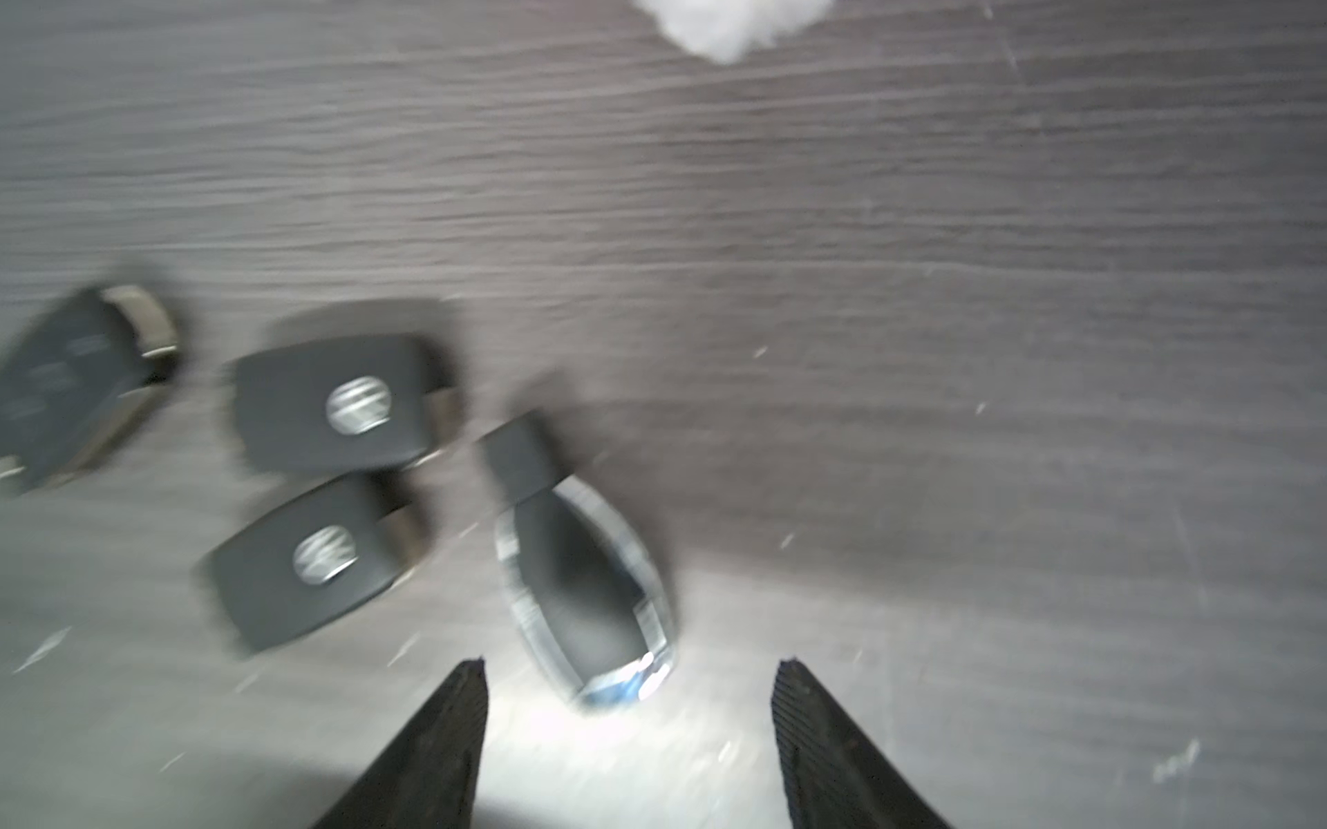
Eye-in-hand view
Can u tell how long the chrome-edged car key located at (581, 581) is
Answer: About 73 mm.
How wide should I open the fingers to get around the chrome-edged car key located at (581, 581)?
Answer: I'd estimate 35 mm.
